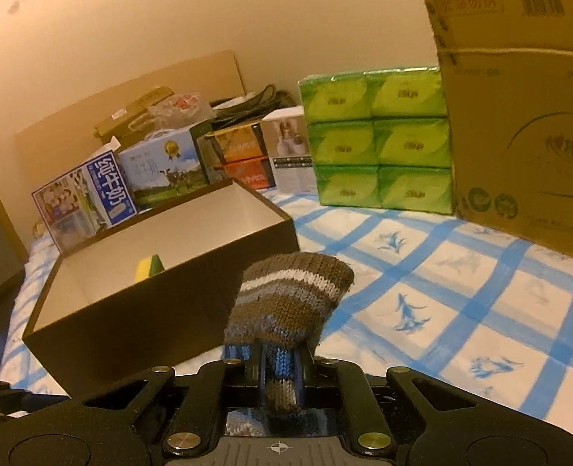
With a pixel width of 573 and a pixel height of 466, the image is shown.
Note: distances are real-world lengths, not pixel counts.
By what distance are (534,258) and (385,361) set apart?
0.861 feet

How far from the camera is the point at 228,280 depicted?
0.341m

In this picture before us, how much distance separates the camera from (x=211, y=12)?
1610 millimetres

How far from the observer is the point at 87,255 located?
484 mm

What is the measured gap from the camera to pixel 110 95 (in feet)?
4.615

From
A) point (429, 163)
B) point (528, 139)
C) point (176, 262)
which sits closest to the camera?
point (528, 139)

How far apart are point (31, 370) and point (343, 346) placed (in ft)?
1.646

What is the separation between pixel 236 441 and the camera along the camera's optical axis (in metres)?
0.053

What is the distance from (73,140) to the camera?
1342mm

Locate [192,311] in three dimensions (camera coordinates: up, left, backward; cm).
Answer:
(-8.3, 10.2, -33.4)

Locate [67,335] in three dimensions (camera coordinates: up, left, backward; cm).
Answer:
(-10.4, 23.7, -28.0)

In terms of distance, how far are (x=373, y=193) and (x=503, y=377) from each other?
15.80 inches

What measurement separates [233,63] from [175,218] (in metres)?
1.603

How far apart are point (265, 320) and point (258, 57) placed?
70.77 inches

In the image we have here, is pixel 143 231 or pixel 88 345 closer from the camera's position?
pixel 88 345

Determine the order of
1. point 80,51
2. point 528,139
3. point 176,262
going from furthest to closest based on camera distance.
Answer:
point 80,51 > point 176,262 > point 528,139

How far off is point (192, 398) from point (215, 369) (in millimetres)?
17

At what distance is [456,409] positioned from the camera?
0.194 feet

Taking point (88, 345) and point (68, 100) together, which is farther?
point (68, 100)

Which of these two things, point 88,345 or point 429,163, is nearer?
point 88,345

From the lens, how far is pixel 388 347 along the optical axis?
304 millimetres

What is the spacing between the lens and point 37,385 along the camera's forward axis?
1.132 ft

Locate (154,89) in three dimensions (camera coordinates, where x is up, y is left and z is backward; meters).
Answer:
(0.752, 0.661, -1.450)
